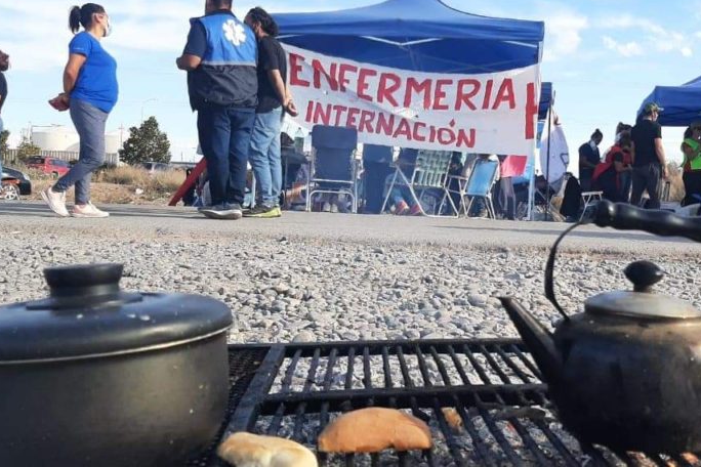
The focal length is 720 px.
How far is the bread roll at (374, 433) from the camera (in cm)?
111.2
